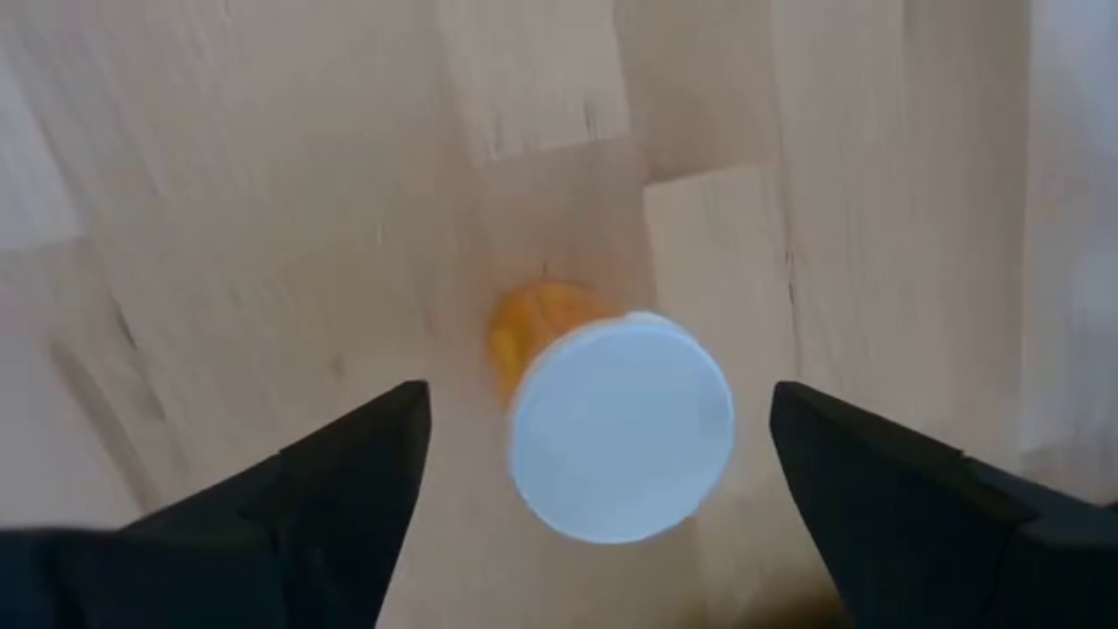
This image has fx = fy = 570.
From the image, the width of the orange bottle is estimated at 41 mm.
